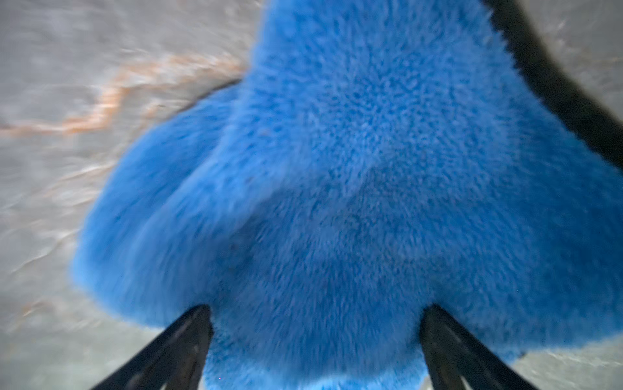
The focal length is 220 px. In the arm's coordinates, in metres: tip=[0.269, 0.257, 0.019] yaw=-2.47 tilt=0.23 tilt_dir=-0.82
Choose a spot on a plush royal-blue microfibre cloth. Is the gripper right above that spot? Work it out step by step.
Plush royal-blue microfibre cloth: pixel (371, 169)
Where the gripper would land: (322, 319)
Error right in the picture ~ 0.017 m
Error up in the picture ~ 0.060 m
Picture right, in the arm's axes = (cos(yaw), sin(yaw)) = (cos(-2.47), sin(-2.47)) = (-0.783, -0.622)
Picture up, in the arm's axes = (-sin(yaw), cos(yaw)) = (0.622, -0.783)
Move = error right * picture right + error up * picture up = 0.017 * (-0.783, -0.622) + 0.060 * (0.622, -0.783) = (0.024, -0.058) m
New position = tip + move = (0.269, 0.257) + (0.024, -0.058) = (0.293, 0.199) m
Distance to move = sqrt(0.024**2 + (-0.058)**2) = 0.063 m
Lined up (within 0.02 m)? 0.063 >= 0.02, so no
